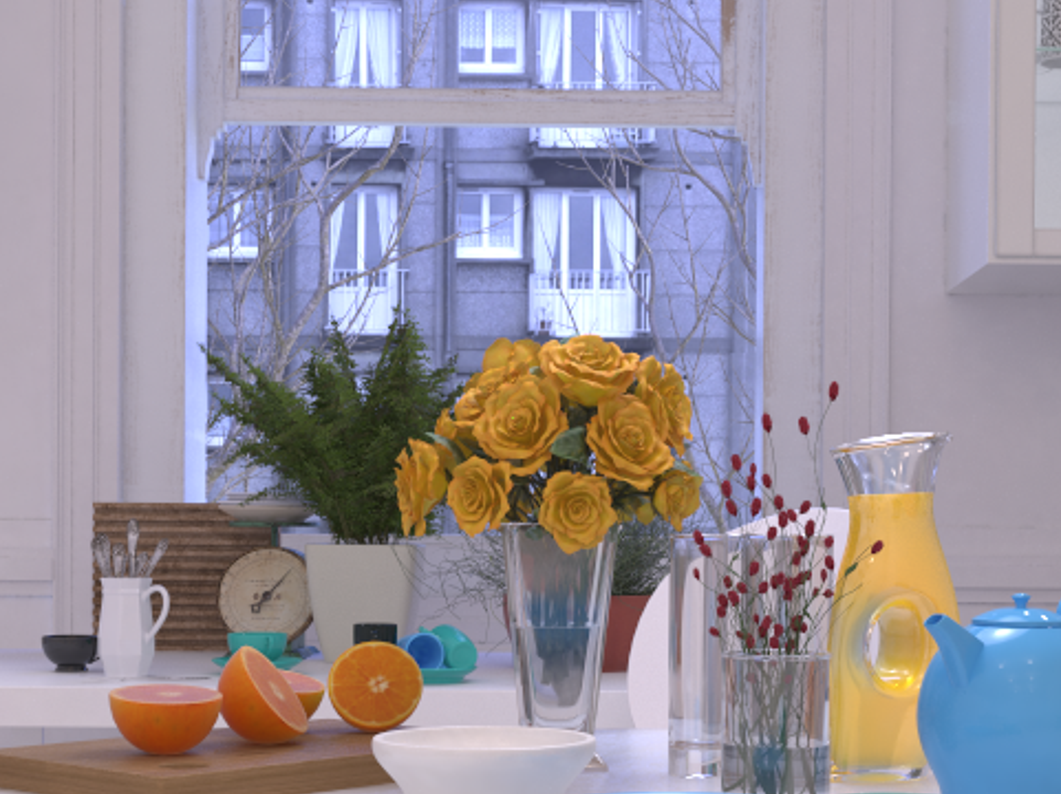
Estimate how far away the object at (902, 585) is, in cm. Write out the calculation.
Endpoints: (894, 434), (894, 780)
True size ~ 26.6 cm
Size in pixels = 780 - 434 = 346 px
Focal length ~ 1960 px
Distance = focal length * true size / size in pixels = 1960 * 26.6 / 346 = 150.7 cm
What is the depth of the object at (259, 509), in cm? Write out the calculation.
Endpoints: (218, 507), (312, 514)
True size ~ 14.6 cm
Size in pixels = sqrt((312 - 218)**2 + (514 - 507)**2) = 94 px
Distance = focal length * true size / size in pixels = 1960 * 14.6 / 94 = 304.4 cm
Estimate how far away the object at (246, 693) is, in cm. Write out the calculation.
Endpoints: (109, 709), (419, 677)
True size ~ 24.0 cm
Size in pixels = sqrt((419 - 109)**2 + (709 - 677)**2) = 312 px
Distance = focal length * true size / size in pixels = 1960 * 24.0 / 312 = 150.8 cm
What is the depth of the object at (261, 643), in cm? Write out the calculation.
Endpoints: (216, 657), (299, 662)
True size ~ 11.2 cm
Size in pixels = sqrt((299 - 216)**2 + (662 - 657)**2) = 83 px
Distance = focal length * true size / size in pixels = 1960 * 11.2 / 83 = 264.5 cm
